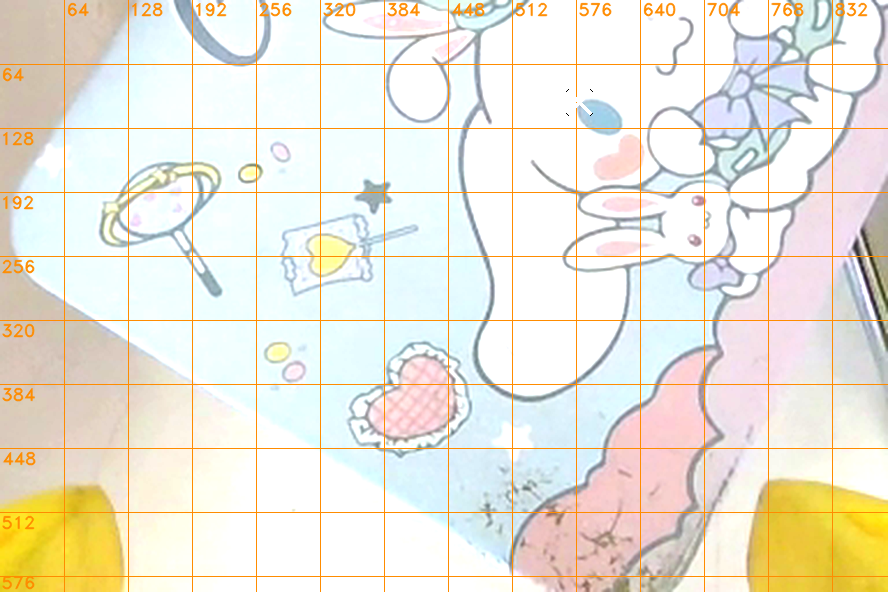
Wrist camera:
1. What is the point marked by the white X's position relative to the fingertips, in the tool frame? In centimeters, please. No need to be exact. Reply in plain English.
Looks like 3 cm to the right, 2 cm up and 8 cm forward.
